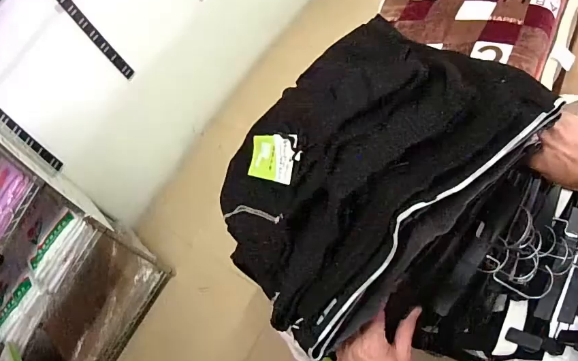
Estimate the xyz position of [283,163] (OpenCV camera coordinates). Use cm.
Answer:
(-0.9, -2.6, 63.7)

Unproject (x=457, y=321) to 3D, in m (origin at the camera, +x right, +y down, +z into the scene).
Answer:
(0.242, 0.216, 0.561)

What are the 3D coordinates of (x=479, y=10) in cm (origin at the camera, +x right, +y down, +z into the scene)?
(41.5, -37.4, 79.8)

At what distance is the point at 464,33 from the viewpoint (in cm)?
78.9

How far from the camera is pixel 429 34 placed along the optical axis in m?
0.841

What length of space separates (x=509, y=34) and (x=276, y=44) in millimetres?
1803

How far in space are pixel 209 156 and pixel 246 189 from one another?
1385 mm

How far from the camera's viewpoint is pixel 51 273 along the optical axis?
1291mm

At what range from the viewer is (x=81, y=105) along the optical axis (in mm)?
1734

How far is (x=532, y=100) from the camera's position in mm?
360

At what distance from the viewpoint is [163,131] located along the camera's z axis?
1.974 metres

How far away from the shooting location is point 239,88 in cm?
225.2

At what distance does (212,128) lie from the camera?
85.54 inches

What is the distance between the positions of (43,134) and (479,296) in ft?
6.075

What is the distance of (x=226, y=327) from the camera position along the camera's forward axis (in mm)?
1770
